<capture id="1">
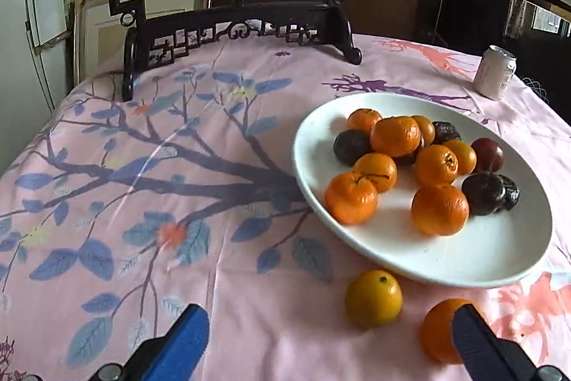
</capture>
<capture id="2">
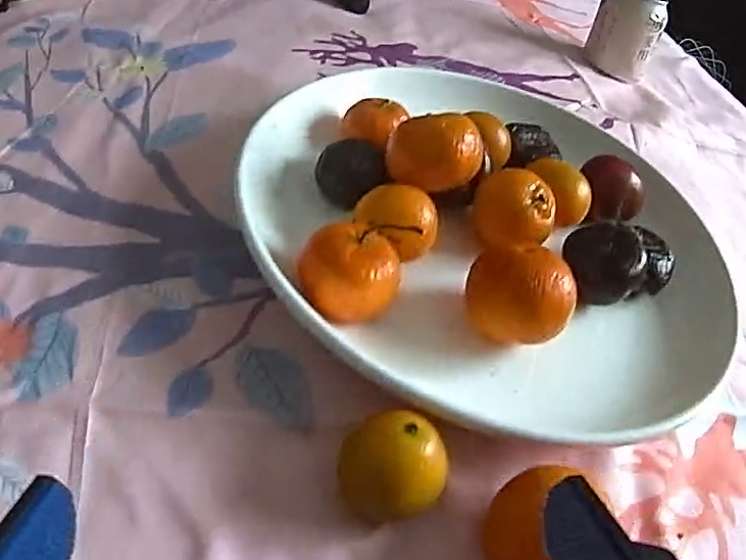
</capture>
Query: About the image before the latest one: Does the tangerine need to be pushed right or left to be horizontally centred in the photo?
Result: Left.
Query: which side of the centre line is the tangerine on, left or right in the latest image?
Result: Right.
